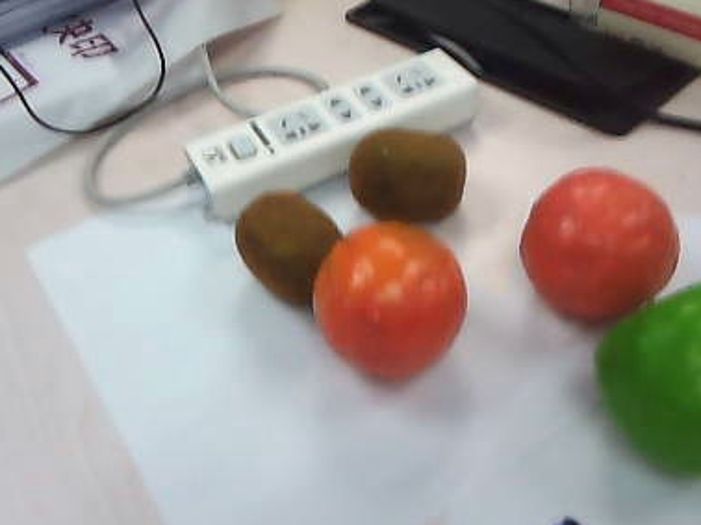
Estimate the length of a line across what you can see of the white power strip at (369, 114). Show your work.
Real size ≈ 19.5 cm
Edge pixels: (202, 183), (470, 74)
Size in the image = √((470 − 202)² + (183 − 74)²) = 289 px
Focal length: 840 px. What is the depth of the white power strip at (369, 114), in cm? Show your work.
Depth = focal length × real size / size in the image = 840 × 19.5 / 289 = 56.7 cm
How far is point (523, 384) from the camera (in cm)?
42.7
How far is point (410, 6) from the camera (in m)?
0.692
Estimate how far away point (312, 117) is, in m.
0.558
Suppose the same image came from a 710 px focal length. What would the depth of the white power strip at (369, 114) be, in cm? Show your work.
Depth = focal length × real size / size in the image = 710 × 19.5 / 289 = 47.9 cm
